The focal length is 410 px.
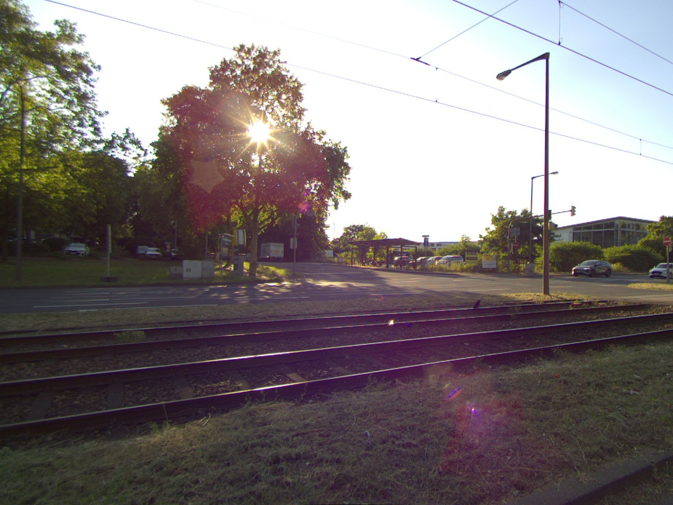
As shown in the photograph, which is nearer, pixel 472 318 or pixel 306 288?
pixel 472 318

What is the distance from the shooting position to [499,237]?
4714 cm

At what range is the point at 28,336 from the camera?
24.7 feet

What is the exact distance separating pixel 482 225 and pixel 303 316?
1689 inches

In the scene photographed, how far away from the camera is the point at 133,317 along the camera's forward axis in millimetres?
9325

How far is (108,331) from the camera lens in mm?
8112

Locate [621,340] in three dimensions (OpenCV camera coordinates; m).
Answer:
(5.43, 1.61, 7.64)

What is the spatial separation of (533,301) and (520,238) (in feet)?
106

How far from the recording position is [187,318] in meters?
9.52

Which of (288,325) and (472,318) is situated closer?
(288,325)

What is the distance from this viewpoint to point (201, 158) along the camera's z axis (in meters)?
29.9

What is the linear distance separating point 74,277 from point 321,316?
20.8m

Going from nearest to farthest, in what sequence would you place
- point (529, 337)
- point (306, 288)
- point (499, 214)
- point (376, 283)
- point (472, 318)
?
point (529, 337)
point (472, 318)
point (306, 288)
point (376, 283)
point (499, 214)

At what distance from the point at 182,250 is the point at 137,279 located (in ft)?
78.7

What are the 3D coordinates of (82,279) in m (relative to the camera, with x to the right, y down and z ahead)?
(-14.06, 1.45, 23.56)

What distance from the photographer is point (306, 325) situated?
9456 millimetres

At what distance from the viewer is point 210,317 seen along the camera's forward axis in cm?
972

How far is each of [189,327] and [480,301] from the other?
9325 millimetres

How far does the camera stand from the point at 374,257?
56.5 m

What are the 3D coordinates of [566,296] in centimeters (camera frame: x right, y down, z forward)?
(921, 169, 1615)

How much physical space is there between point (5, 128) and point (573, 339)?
95.0ft

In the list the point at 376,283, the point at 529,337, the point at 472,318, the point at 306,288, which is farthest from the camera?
the point at 376,283

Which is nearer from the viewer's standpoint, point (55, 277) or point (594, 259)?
point (55, 277)
